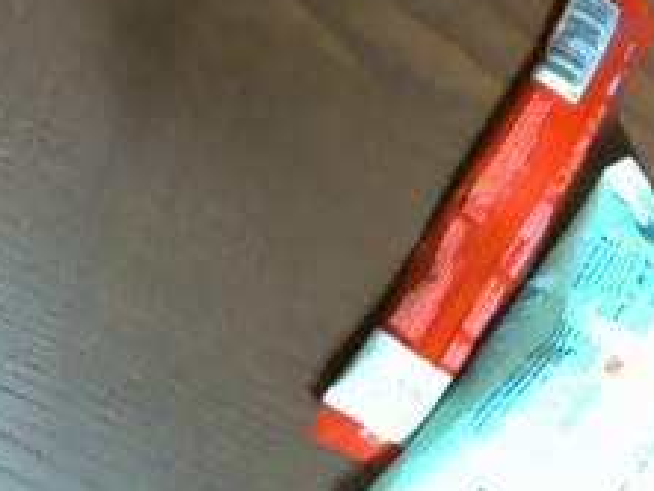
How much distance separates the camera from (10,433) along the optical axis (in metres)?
0.258

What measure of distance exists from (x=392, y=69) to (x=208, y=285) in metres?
0.079

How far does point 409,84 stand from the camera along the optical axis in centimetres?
27.1

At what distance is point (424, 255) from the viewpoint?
0.274 metres

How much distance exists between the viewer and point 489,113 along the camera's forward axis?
0.278 m

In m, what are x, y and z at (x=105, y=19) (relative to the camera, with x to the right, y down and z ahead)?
(-0.059, -0.060, 0.249)

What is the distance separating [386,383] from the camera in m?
0.271

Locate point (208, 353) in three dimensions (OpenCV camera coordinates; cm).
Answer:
(-3.3, 2.9, 26.8)

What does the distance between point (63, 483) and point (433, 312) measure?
11.1 cm

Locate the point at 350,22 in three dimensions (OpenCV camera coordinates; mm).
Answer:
(6, -62, 264)

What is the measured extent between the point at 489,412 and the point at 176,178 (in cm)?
10.6

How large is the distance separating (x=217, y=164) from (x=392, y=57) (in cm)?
5.8

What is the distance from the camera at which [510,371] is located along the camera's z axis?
26.9 centimetres

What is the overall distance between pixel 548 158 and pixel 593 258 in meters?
0.030

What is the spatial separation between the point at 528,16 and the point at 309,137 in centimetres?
7.4

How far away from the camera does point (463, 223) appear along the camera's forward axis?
271mm

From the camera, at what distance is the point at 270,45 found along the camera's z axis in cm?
26.0

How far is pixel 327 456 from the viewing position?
28.0cm
